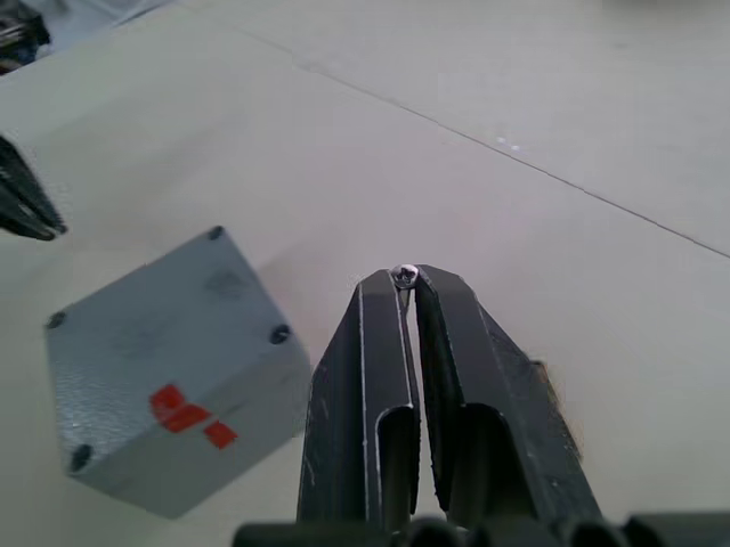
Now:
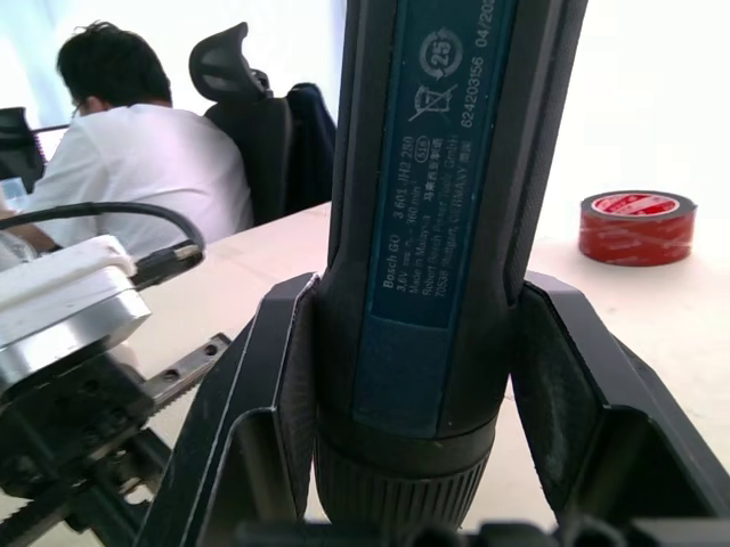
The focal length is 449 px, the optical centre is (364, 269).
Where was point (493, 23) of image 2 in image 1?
out of view
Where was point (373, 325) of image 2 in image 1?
moved
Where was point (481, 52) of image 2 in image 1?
out of view
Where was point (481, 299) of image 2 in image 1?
moved
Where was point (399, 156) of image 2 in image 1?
moved
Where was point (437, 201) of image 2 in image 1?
out of view
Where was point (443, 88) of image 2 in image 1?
out of view
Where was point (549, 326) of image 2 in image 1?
on the gripper
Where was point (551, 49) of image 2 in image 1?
out of view
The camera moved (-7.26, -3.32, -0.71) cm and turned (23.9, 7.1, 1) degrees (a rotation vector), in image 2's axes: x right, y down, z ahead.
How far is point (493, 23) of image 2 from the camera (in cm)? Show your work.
Same point in image 1: out of view, so can't triangulate
Estimated depth ≈ 6.0 cm
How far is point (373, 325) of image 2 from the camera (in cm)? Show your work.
Same point in image 1: it moved, so can't triangulate
Estimated depth ≈ 7.6 cm
